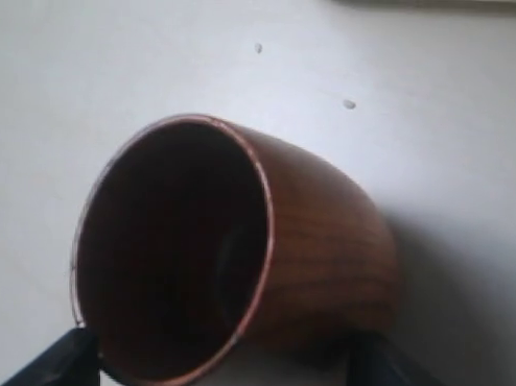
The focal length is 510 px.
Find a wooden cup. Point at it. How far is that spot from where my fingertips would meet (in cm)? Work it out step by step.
Where the fingertips would meet: at (226, 364), depth ≈ 12.0 cm
Wooden cup: at (232, 258), depth ≈ 18.0 cm
Ahead = object depth − fingertip depth = 18.0 − 12.0 = 6.0 cm
Right of the fingertips ≈ 0.2 cm
Down from the fingertips ≈ -2.1 cm
Total distance = √(ahead² + right² + down²) = √(6.0² + 0.2² + (-2.1)²) = 6.4 cm
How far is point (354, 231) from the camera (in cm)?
12.4
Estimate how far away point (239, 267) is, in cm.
17.9
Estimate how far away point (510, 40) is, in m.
0.158
